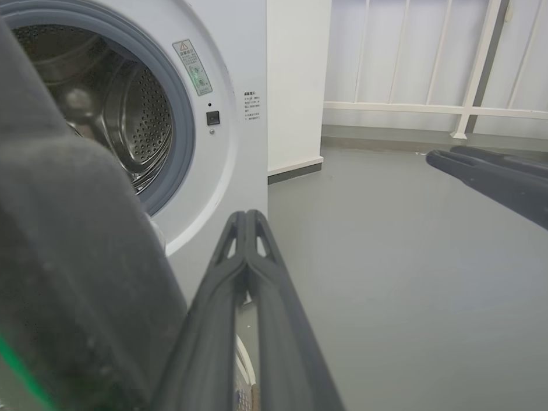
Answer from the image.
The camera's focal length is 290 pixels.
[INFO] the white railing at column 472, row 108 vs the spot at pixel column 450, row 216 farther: the white railing at column 472, row 108
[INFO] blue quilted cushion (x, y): no blue quilted cushion in view
